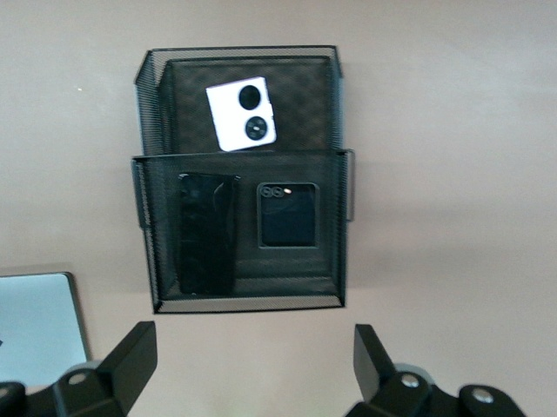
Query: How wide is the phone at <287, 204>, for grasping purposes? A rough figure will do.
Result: My estimate is 7 cm.
